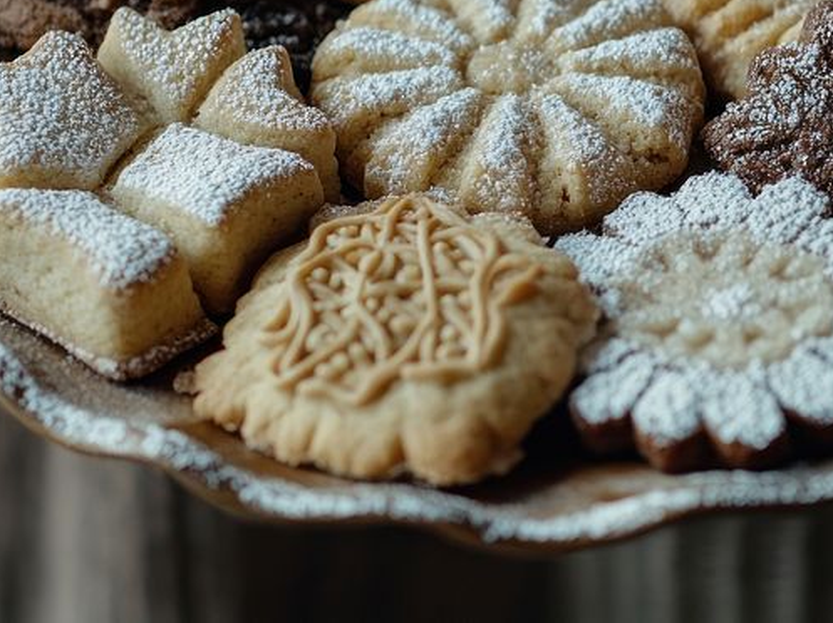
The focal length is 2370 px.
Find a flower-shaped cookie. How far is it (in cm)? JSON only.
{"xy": [401, 345], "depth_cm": 45.5}
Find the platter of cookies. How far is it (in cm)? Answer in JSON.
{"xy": [528, 121], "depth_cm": 51.8}
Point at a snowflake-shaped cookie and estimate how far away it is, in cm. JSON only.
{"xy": [124, 181], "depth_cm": 49.1}
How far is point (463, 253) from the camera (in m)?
0.472
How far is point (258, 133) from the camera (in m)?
0.500
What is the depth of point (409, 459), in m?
0.442
